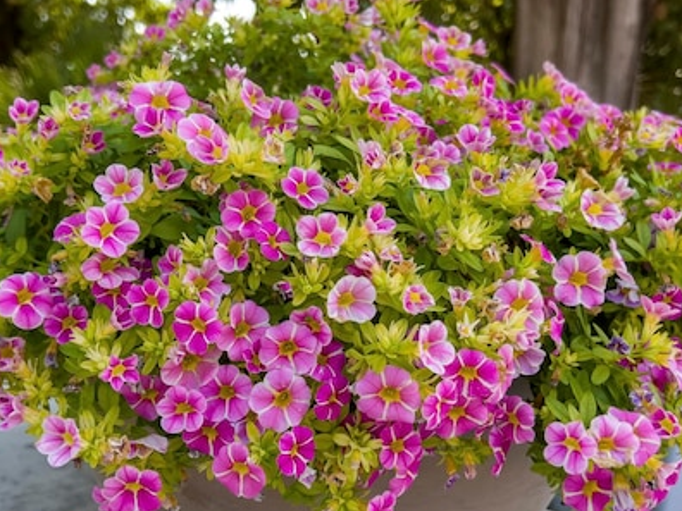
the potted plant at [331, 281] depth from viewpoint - 82.3 centimetres
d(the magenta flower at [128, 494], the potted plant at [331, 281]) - 17.2 centimetres
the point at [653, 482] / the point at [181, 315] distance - 30.0 centimetres
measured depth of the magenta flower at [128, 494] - 83.3 centimetres
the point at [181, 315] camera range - 81.0 centimetres
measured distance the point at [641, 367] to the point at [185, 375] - 27.7 centimetres
